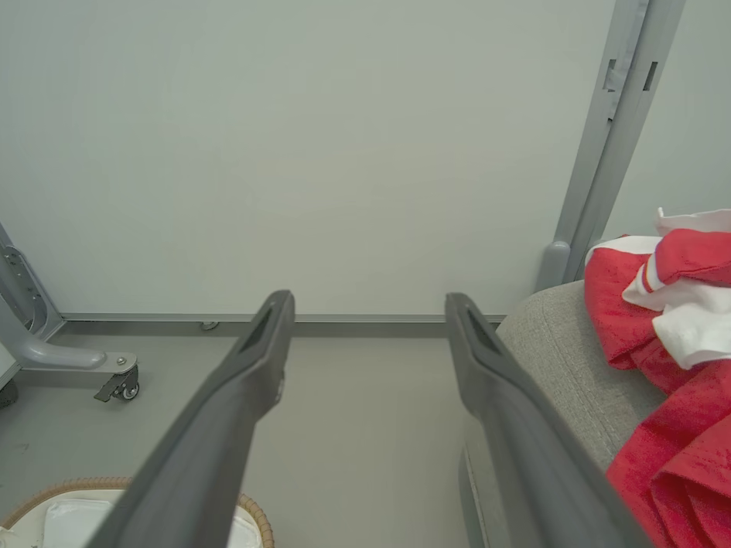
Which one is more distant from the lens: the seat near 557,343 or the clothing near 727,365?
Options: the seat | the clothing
the seat
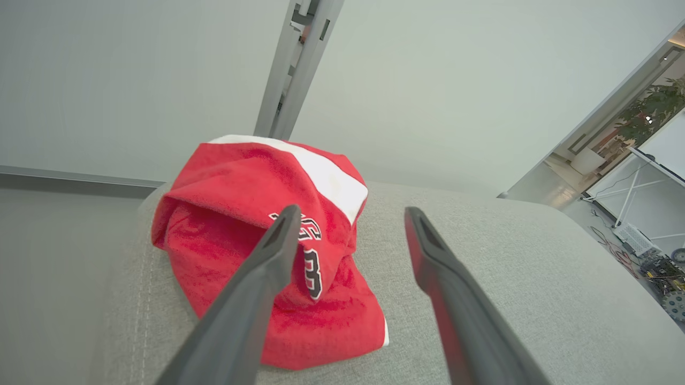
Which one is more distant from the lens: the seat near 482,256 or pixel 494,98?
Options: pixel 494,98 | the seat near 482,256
pixel 494,98
